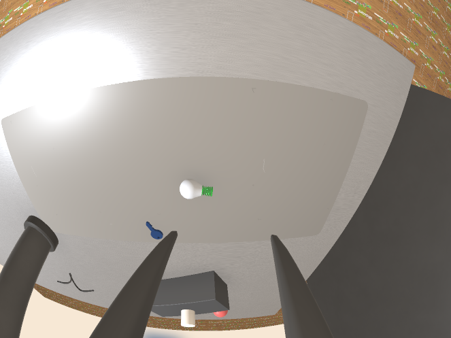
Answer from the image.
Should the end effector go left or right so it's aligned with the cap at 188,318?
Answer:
left
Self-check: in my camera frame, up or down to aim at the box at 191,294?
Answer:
down
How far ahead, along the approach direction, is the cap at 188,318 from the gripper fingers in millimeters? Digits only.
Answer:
66
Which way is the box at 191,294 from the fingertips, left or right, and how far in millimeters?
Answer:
82 left
